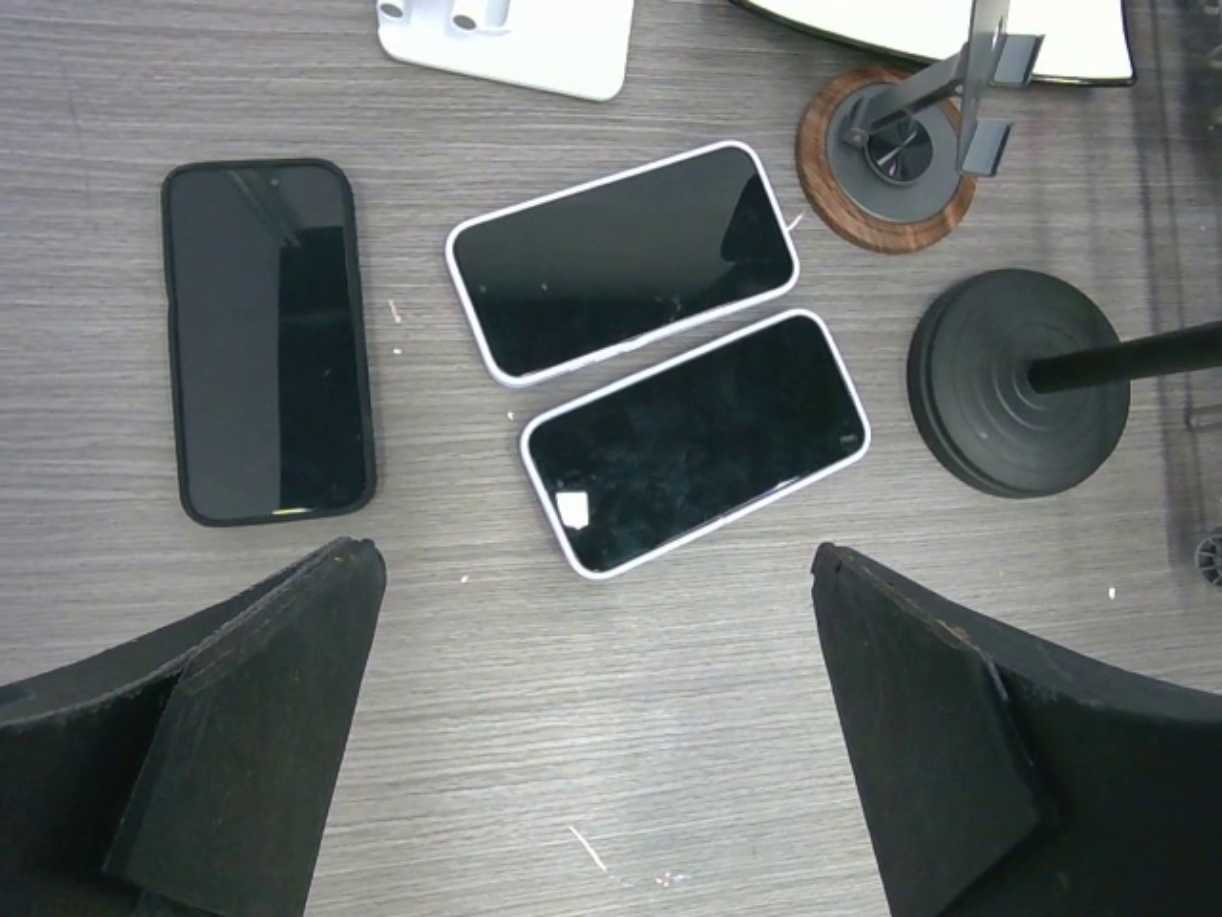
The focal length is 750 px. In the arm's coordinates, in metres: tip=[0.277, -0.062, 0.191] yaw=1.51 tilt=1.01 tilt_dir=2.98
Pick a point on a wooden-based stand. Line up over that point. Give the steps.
Wooden-based stand: at (888, 153)
Spot straight below the gripper: (538, 557)
Gap right in the image: about 0.163 m
Gap up in the image: about 0.188 m
Image right, in the arm's axes = (cos(yaw), sin(yaw)) = (cos(1.51), sin(1.51)) = (0.061, 0.998)
Image up, in the arm's axes = (-sin(yaw), cos(yaw)) = (-0.998, 0.061)
Move = gap right * image right + gap up * image up = 0.163 * (0.061, 0.998) + 0.188 * (-0.998, 0.061) = (-0.178, 0.174) m
Goal = tip + move = (0.277, -0.062) + (-0.178, 0.174) = (0.099, 0.112) m
Distance to move = sqrt((-0.178)^2 + 0.174^2) = 0.249 m
Lined up before the move (within 0.02 m)? 0.249 >= 0.02, so no
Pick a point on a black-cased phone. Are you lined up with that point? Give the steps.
Black-cased phone: at (268, 339)
Spot straight below the gripper: (538, 557)
Gap right in the image: about -0.112 m
Gap up in the image: about 0.089 m
Image right, in the arm's axes = (cos(yaw), sin(yaw)) = (cos(1.51), sin(1.51)) = (0.061, 0.998)
Image up, in the arm's axes = (-sin(yaw), cos(yaw)) = (-0.998, 0.061)
Move = gap right * image right + gap up * image up = -0.112 * (0.061, 0.998) + 0.089 * (-0.998, 0.061) = (-0.096, -0.106) m
Goal = tip + move = (0.277, -0.062) + (-0.096, -0.106) = (0.181, -0.168) m
Distance to move = sqrt((-0.096)^2 + (-0.106)^2) = 0.143 m
Lined up (within 0.02 m)? 0.143 >= 0.02, so no
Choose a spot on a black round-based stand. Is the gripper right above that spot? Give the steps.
Black round-based stand: at (1012, 379)
Spot straight below the gripper: (538, 557)
Gap right in the image: about 0.217 m
Gap up in the image: about 0.081 m
Image right, in the arm's axes = (cos(yaw), sin(yaw)) = (cos(1.51), sin(1.51)) = (0.061, 0.998)
Image up, in the arm's axes = (-sin(yaw), cos(yaw)) = (-0.998, 0.061)
Move = gap right * image right + gap up * image up = 0.217 * (0.061, 0.998) + 0.081 * (-0.998, 0.061) = (-0.068, 0.222) m
Goal = tip + move = (0.277, -0.062) + (-0.068, 0.222) = (0.209, 0.160) m
Distance to move = sqrt((-0.068)^2 + 0.222^2) = 0.232 m
Lined up (within 0.02 m)? 0.232 >= 0.02, so no
